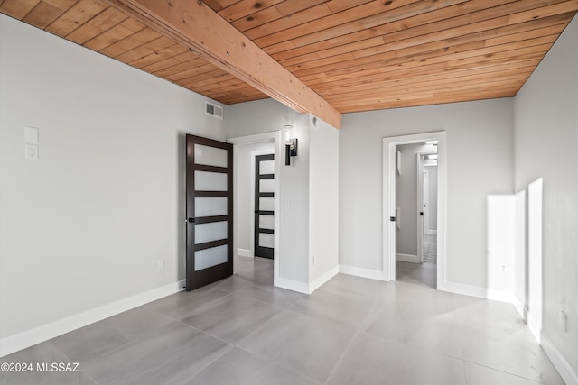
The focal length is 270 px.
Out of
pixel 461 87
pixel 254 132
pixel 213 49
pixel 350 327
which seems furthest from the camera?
pixel 254 132

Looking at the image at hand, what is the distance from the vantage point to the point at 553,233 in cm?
219

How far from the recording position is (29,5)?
2049 millimetres

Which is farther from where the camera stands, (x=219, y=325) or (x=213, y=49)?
(x=219, y=325)

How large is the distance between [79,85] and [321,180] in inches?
116

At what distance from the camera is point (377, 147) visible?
4191 mm

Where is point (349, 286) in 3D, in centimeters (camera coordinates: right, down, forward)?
(85, 133, 386)

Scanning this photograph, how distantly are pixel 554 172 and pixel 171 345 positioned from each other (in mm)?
3477

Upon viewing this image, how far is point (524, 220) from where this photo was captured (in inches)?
118

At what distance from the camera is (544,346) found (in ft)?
7.59

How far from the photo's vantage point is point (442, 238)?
377 centimetres

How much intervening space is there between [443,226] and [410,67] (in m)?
2.21

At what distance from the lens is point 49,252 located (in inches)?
96.0

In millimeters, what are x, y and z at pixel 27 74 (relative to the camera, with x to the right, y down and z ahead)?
(-2221, -1005, 2312)

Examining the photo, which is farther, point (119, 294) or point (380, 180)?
point (380, 180)

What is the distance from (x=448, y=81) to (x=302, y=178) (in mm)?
2019

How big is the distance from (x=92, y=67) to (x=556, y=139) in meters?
4.21

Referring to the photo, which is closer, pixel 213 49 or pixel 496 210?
pixel 213 49

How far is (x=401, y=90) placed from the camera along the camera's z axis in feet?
11.1

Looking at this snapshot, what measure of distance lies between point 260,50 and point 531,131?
9.22 ft

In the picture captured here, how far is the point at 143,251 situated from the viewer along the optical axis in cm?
319

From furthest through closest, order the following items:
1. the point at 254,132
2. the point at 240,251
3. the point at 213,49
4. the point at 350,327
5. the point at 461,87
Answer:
the point at 240,251, the point at 254,132, the point at 461,87, the point at 350,327, the point at 213,49

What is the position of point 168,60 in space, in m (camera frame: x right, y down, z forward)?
(-1.27, -1.39, 2.88)
